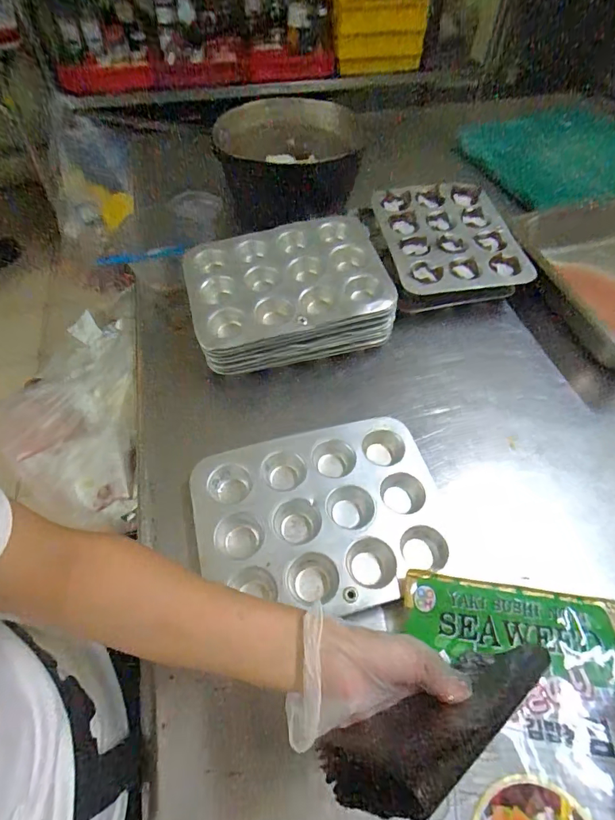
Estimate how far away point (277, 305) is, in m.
0.544
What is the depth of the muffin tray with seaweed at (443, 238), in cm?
66.1
